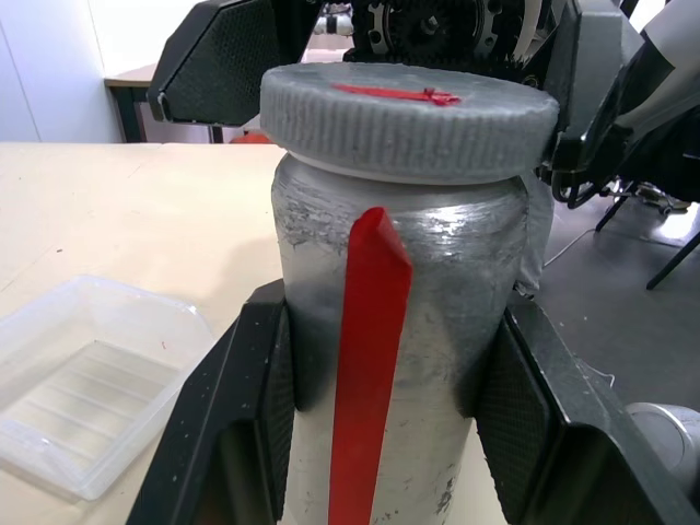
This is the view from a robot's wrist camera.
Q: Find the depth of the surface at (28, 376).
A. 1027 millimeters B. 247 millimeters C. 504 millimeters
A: B
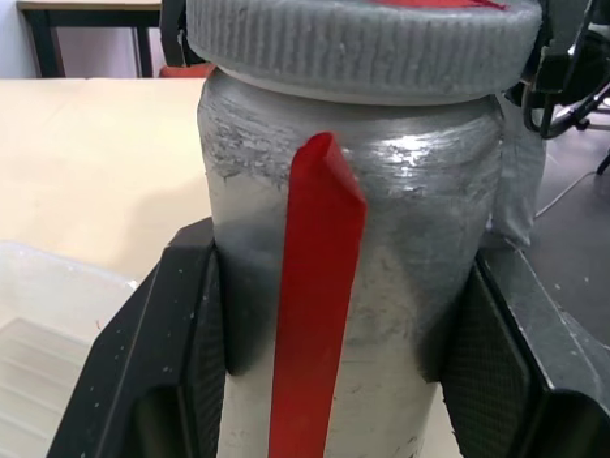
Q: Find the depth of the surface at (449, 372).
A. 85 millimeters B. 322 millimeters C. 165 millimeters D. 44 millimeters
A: A
